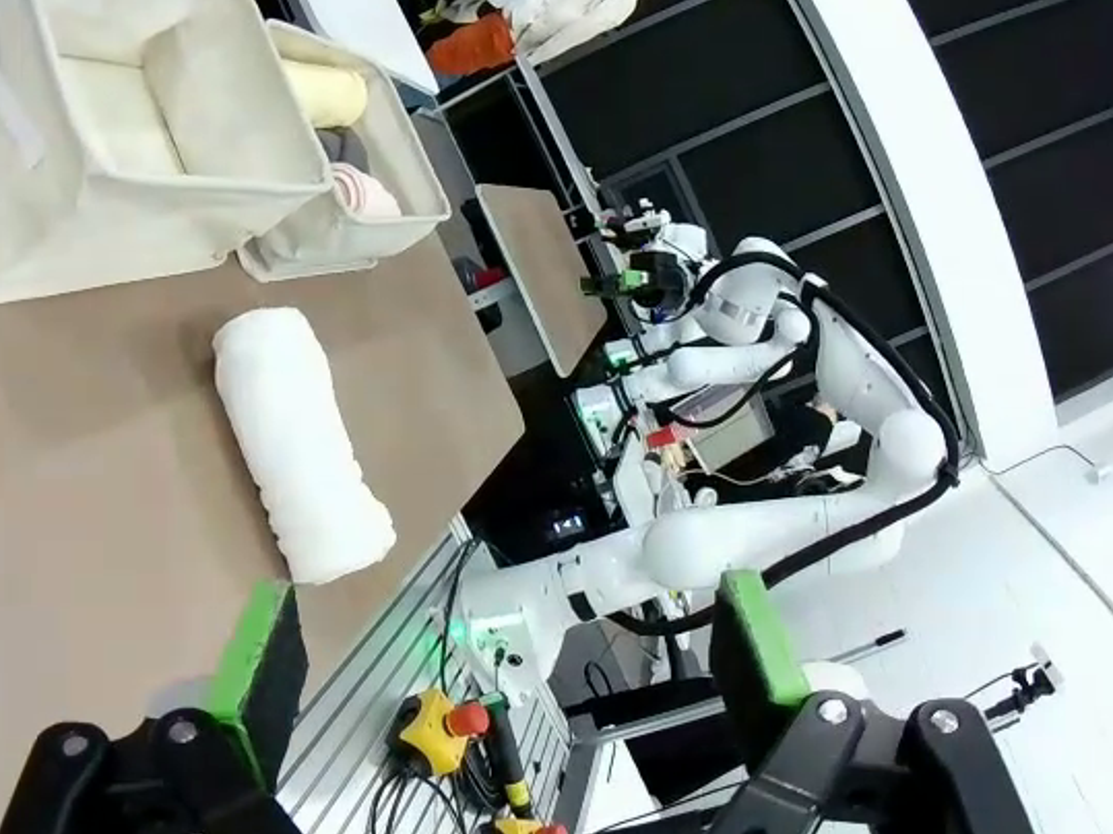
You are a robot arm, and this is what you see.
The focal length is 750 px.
(1) Need the white towel's length. Measure in cm. Format: JSON
Solution: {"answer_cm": 20.2}
(2) Set the gripper width for the white towel: how wide is it? Measure in cm. Format: JSON
Solution: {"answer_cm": 7.8}
(3) distance camera the white towel
Measure in cm. Format: JSON
Solution: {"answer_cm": 51.9}
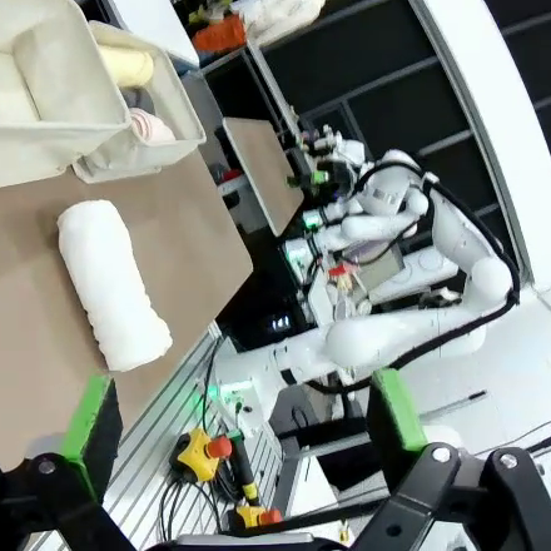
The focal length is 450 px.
(4) distance camera the white towel
Measure in cm. Format: JSON
Solution: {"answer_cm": 50.6}
